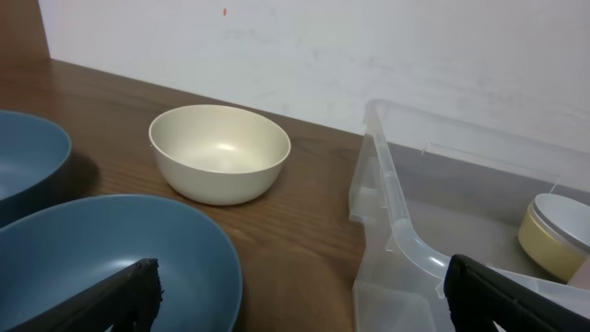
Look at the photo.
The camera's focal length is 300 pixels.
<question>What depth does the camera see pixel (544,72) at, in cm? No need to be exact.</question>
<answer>Approximately 52 cm.</answer>
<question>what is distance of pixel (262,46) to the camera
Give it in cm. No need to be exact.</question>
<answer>Approximately 56 cm.</answer>
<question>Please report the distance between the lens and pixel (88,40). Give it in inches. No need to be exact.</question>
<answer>Approximately 23 in.</answer>
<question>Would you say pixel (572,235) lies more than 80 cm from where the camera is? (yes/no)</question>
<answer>No.</answer>
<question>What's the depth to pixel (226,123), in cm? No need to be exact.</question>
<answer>Approximately 44 cm.</answer>
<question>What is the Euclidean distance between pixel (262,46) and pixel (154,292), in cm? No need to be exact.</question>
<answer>Approximately 54 cm.</answer>
